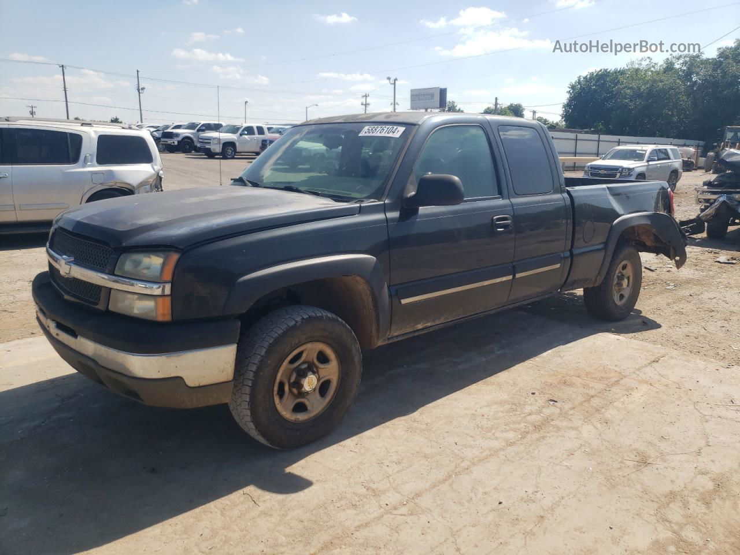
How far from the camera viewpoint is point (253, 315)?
3.51 metres

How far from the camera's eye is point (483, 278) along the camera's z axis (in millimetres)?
4293

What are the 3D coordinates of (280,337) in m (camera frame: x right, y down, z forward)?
(-0.47, 0.32, 3.10)

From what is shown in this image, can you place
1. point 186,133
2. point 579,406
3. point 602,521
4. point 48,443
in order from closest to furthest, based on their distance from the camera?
point 602,521 → point 48,443 → point 579,406 → point 186,133

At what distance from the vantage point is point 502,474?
319 centimetres

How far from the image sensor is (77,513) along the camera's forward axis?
2.77 metres

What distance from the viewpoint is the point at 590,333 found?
18.3ft

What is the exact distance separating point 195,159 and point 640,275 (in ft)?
94.4

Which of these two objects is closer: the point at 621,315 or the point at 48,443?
the point at 48,443

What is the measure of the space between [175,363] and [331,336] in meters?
0.90

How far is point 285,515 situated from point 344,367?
37.5 inches

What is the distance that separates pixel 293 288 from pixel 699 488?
97.6 inches

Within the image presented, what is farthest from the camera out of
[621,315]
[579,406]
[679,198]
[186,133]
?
[186,133]

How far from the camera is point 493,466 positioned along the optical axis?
327 centimetres

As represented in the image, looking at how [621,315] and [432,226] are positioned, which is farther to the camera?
[621,315]

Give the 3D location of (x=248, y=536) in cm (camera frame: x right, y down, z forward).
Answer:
(-55, 118, 266)

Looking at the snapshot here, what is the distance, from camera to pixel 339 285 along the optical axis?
362cm

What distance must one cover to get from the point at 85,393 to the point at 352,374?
1931 millimetres

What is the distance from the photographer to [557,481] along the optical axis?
313 centimetres

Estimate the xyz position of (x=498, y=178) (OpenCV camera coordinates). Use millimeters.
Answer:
(984, -762, 4492)

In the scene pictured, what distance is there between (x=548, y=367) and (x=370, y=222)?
83.8 inches

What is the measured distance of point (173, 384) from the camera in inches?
112

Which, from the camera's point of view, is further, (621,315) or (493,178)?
(621,315)
